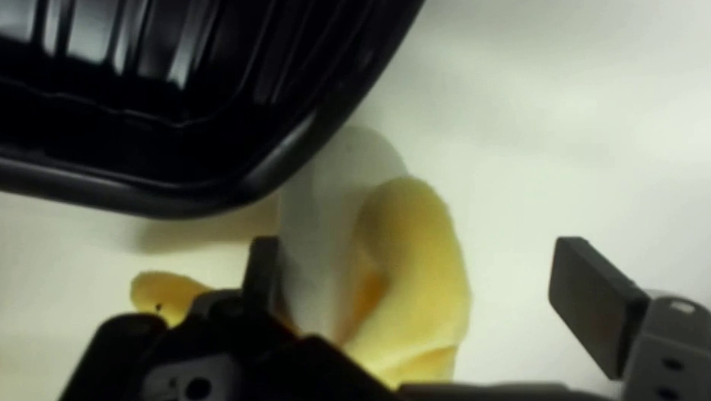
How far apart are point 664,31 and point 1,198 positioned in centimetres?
21.1

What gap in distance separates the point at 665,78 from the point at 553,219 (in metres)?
0.062

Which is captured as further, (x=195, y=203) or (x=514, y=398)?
(x=195, y=203)

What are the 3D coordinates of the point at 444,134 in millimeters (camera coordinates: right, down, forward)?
(29, -22, 187)

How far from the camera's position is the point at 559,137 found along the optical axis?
199 millimetres

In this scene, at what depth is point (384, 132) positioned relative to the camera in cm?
17.9

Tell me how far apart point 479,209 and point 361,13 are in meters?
0.102

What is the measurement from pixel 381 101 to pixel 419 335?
0.073 metres

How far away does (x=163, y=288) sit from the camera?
171mm

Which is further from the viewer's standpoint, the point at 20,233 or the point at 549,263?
the point at 549,263

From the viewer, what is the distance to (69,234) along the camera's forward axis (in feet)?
0.569

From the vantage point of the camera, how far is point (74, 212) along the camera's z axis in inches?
6.65

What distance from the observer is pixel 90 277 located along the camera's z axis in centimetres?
18.6

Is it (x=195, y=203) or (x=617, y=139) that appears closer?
(x=195, y=203)

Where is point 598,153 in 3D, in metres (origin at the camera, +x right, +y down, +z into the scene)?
(0.086, -0.017, 0.208)

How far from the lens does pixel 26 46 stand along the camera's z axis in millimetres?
134

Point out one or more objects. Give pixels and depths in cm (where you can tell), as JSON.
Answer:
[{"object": "black ribbed tray", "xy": [7, 171], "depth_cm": 12.2}, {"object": "yellow toy", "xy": [425, 293]}]

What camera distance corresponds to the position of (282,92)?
150mm
